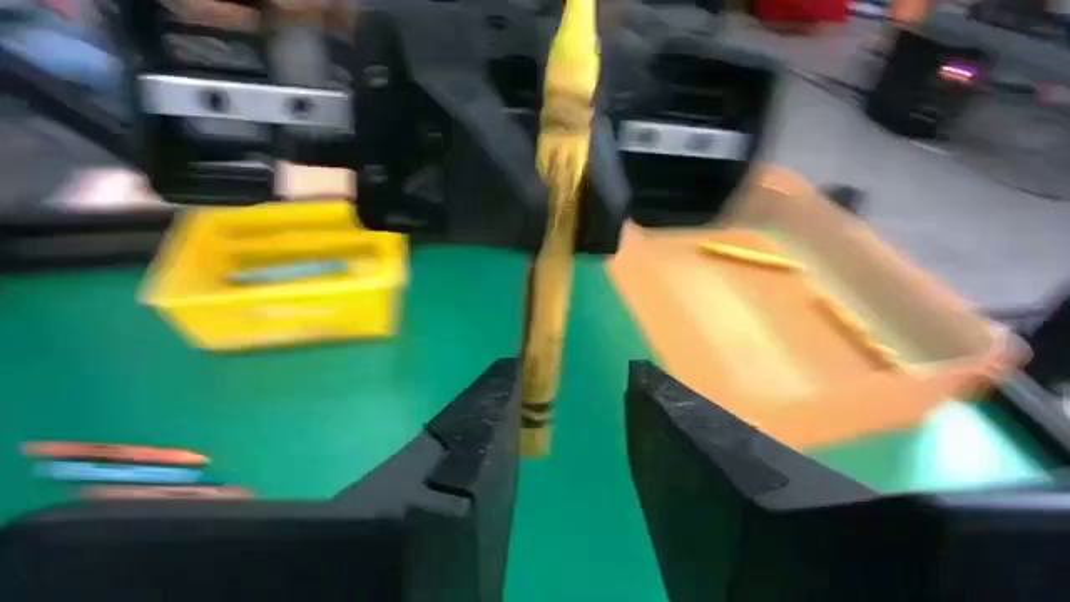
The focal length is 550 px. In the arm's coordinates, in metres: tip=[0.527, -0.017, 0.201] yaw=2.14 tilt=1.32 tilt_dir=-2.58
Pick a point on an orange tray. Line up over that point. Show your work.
Orange tray: at (748, 341)
Going straight down, the gripper lands: below the picture
Gap right in the picture ≈ 0.157 m
Gap up in the picture ≈ 0.236 m
Picture right, in the arm's axes = (cos(yaw), sin(yaw)) = (cos(2.14), sin(2.14)) = (-0.539, 0.842)
Picture up, in the arm's axes = (-sin(yaw), cos(yaw)) = (-0.842, -0.539)
Move = gap right * picture right + gap up * picture up = 0.157 * (-0.539, 0.842) + 0.236 * (-0.842, -0.539) = (-0.283, 0.005) m
New position = tip + move = (0.527, -0.017) + (-0.283, 0.005) = (0.244, -0.012) m
Length of the move = sqrt((-0.283)^2 + 0.005^2) = 0.283 m
Lined up to begin with (within 0.02 m)? 0.283 >= 0.02, so no
